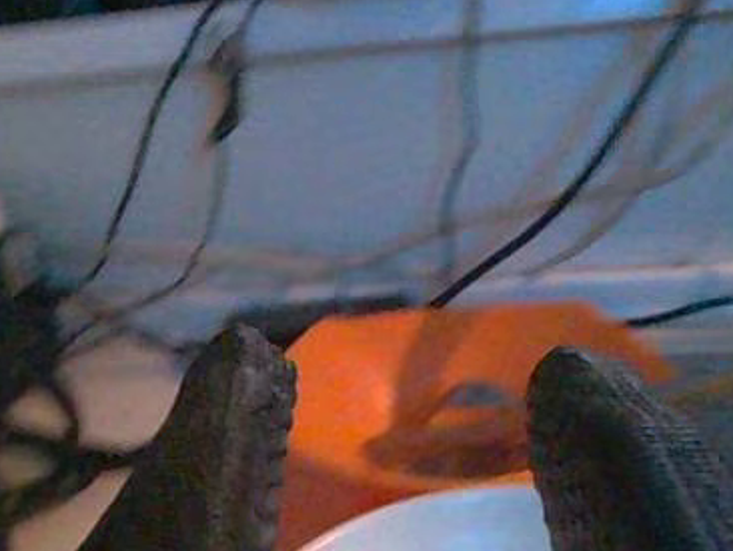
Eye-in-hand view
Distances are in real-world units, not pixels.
### Distance from the spot at column 127, row 521 to the spot at column 565, row 25? Round it. Reply in plain English.
18 inches or so.

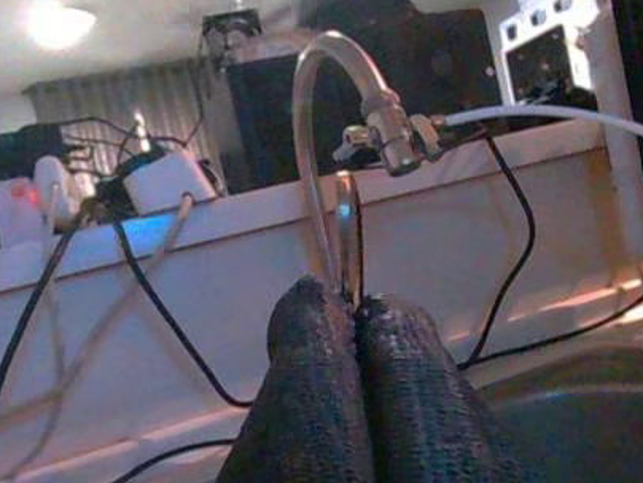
### Distance from the spot at column 325, row 375 to the spot at column 19, row 222? Round it. Reply in plain English.
22 inches or so.

